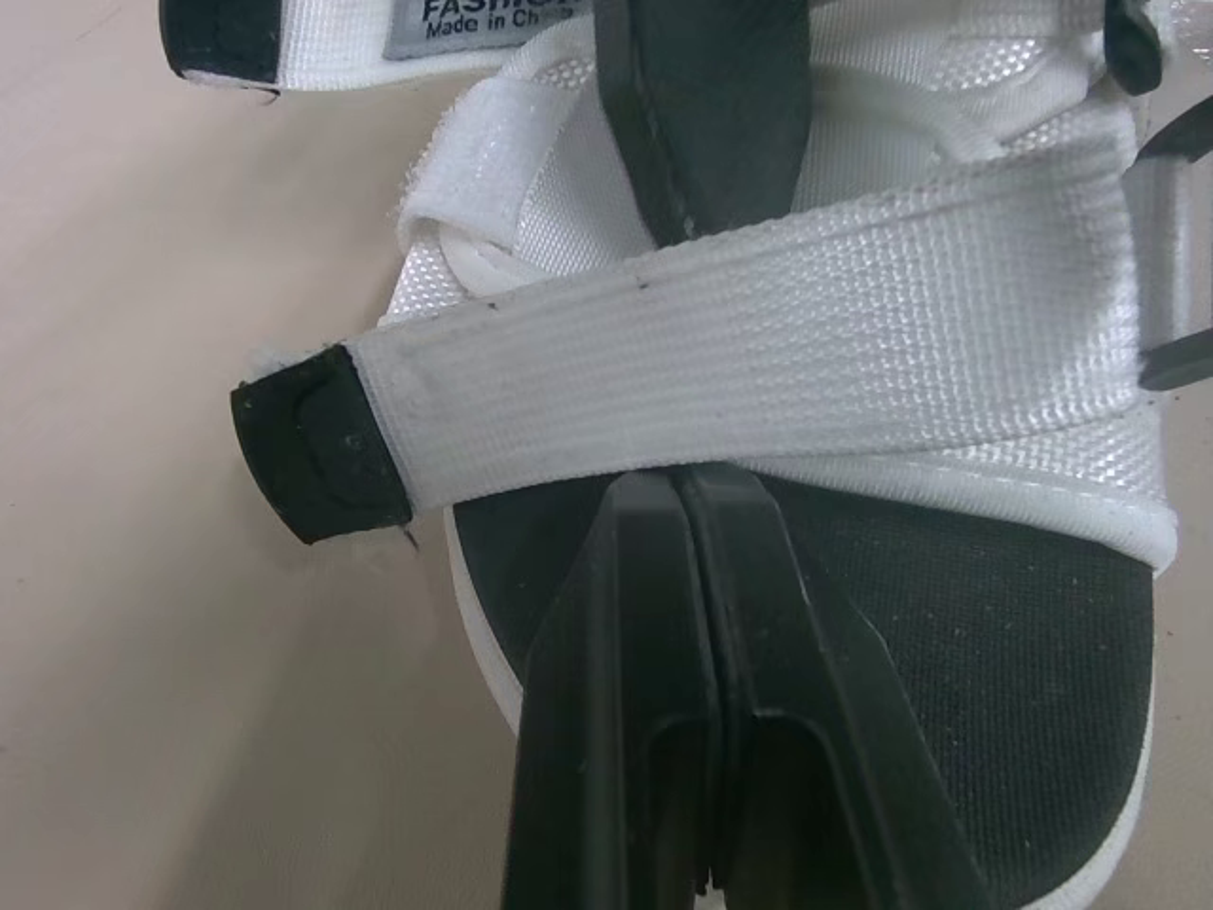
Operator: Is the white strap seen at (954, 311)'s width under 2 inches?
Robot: Yes.
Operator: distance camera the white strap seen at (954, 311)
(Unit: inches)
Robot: About 3.0 inches.
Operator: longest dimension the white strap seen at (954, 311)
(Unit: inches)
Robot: About 3.3 inches.
